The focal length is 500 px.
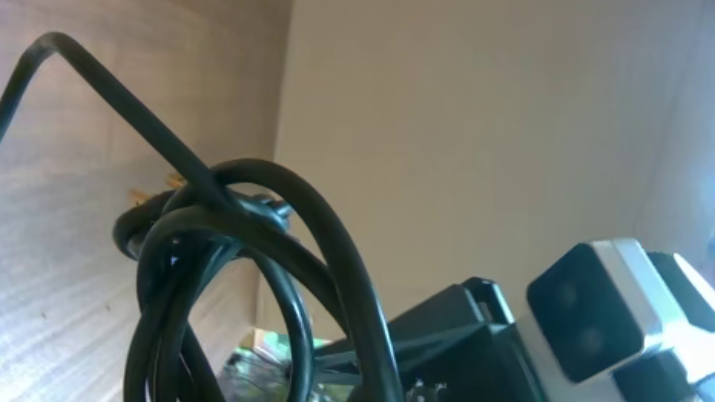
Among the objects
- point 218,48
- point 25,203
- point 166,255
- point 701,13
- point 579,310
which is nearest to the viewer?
point 166,255

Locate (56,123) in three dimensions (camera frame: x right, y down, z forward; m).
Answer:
(-0.207, -0.053, 0.362)

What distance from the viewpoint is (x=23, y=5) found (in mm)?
320

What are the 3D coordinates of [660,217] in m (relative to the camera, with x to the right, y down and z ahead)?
(0.523, 0.027, 0.816)

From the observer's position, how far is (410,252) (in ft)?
2.937

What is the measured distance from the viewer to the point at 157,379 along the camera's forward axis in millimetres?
112

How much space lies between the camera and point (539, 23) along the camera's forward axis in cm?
79.1

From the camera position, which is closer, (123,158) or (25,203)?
(25,203)

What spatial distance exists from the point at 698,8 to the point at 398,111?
497 mm

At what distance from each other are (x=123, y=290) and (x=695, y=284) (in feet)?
1.533

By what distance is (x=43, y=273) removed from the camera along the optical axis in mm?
374

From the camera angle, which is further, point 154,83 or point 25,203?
point 154,83

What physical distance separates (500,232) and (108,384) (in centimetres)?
63.4

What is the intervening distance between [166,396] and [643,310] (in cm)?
14.0

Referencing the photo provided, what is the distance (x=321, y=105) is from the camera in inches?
33.88

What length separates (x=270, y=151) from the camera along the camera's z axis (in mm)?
866

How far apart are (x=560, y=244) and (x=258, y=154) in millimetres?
538

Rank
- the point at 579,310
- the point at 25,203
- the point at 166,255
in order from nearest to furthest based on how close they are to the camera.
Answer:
the point at 166,255
the point at 579,310
the point at 25,203

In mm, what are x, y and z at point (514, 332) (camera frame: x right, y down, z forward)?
(68, 57, 208)

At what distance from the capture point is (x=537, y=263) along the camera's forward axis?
86.5cm

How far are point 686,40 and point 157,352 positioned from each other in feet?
2.978

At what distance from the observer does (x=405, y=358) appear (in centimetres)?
20.2

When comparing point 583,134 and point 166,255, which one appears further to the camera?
point 583,134
